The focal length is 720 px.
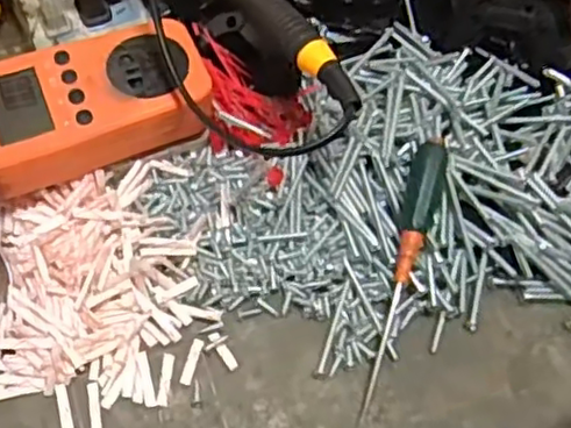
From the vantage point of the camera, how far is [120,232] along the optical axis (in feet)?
1.210

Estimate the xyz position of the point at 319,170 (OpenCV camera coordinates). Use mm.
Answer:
(16, -23, 396)

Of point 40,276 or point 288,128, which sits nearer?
point 40,276

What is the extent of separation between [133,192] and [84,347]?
0.279ft

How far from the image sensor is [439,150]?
1.262ft

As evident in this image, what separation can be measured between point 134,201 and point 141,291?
4.8 centimetres

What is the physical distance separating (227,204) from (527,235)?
0.153m

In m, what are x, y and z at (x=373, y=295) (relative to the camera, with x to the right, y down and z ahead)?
(0.043, 0.042, 0.384)

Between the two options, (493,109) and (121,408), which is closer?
(121,408)

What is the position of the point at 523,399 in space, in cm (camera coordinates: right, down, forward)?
(11.2, 9.0, 37.5)

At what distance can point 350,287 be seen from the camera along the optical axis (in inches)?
15.10

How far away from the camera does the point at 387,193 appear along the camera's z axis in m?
0.397

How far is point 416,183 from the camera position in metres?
0.385

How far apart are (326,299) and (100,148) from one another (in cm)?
14.0

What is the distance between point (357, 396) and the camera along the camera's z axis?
362 millimetres

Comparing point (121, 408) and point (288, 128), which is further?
point (288, 128)

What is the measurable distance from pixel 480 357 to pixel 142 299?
17.1 centimetres

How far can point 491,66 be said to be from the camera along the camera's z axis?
44.7cm

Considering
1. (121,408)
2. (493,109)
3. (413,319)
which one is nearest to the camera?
(121,408)

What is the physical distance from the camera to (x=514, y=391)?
377 millimetres

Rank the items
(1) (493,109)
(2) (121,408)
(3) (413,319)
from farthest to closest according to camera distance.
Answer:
(1) (493,109) → (3) (413,319) → (2) (121,408)

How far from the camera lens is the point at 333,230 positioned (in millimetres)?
392

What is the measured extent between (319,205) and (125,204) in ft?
0.340
